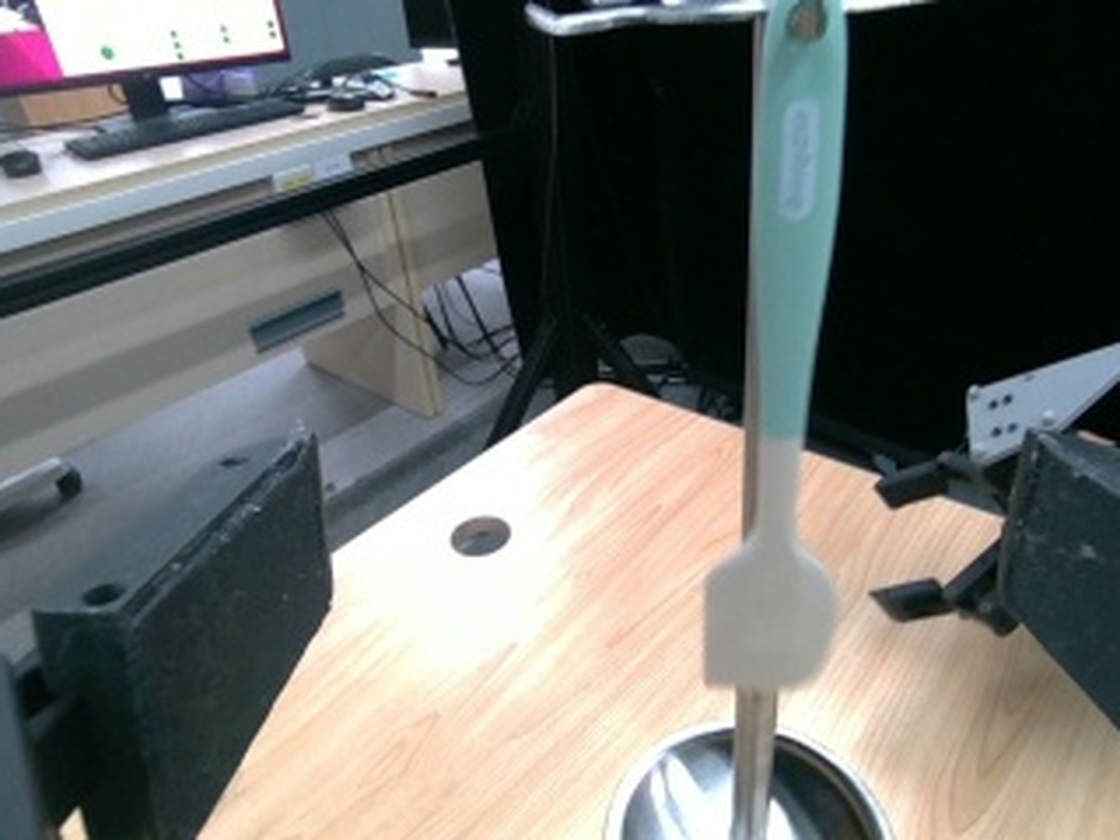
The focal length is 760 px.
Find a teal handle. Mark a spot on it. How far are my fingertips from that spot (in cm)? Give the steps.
Where the fingertips would meet: at (646, 470), depth ≈ 11.4 cm
Teal handle: at (806, 64), depth ≈ 14.6 cm
Ahead = object depth - fingertip depth = 14.6 - 11.4 = 3.2 cm
Right of the fingertips ≈ 3.4 cm
Down from the fingertips ≈ -7.6 cm
Straight-line distance = √(ahead² + right² + down²) = √(3.2² + 3.4² + (-7.6)²) = 8.9 cm
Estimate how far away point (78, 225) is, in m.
1.18
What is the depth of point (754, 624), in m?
0.23
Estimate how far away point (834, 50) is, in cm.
14.6
